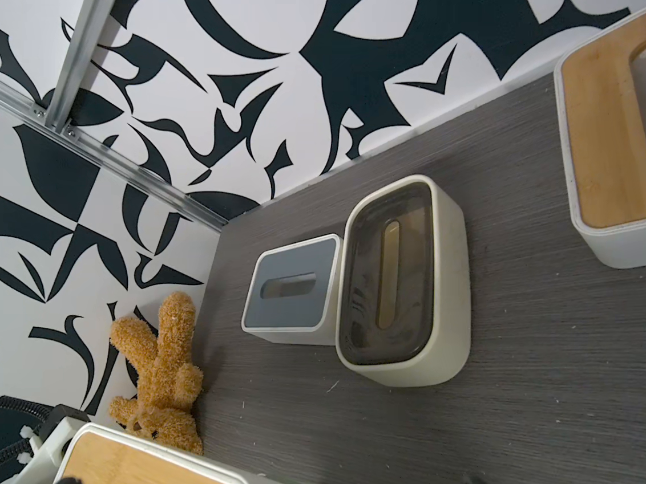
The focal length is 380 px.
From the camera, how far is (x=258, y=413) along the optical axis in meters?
0.553

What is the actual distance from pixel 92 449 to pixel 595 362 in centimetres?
38.2

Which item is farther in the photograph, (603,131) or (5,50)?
(5,50)

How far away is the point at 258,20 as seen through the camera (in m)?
0.500

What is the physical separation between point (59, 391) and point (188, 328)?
265mm

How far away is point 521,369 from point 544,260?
0.096 m

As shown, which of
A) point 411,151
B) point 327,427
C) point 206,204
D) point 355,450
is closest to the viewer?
point 355,450

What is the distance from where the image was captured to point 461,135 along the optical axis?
0.516 metres

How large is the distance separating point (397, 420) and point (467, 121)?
350mm

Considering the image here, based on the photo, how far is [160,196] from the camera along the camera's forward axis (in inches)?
34.00

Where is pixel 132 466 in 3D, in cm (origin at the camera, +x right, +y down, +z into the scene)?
(-12.2, 13.4, 22.0)

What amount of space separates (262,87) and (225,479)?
1.733 ft

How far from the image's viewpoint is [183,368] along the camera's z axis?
633 millimetres

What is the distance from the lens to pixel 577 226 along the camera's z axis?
1.027 feet

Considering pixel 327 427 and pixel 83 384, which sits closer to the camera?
pixel 327 427

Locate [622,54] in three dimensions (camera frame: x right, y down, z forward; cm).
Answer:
(23.0, -13.4, 34.5)

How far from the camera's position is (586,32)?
461mm

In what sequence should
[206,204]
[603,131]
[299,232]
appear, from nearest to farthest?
[603,131] < [299,232] < [206,204]

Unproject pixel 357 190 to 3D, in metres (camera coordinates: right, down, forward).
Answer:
(0.047, -0.070, 0.605)

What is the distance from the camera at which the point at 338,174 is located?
2.152 ft

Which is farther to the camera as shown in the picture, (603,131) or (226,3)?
(226,3)

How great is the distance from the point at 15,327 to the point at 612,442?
2.710 ft

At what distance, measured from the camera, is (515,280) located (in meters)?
0.386
